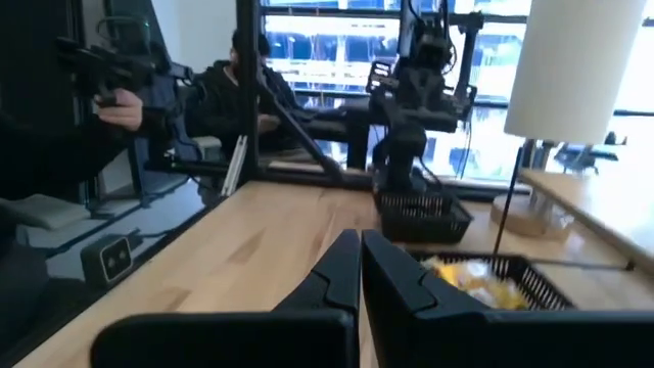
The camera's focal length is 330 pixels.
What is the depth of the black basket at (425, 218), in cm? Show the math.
Physical size ≈ 15.2 cm
Edges: (380, 217), (471, 217)
Size in pixels = 471 - 380 = 91 px
Depth = focal length × physical size / size in pixels = 330 × 15.2 / 91 = 55.1 cm
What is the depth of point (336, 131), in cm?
128.0
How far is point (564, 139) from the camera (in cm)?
55.5
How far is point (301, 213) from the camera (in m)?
0.64
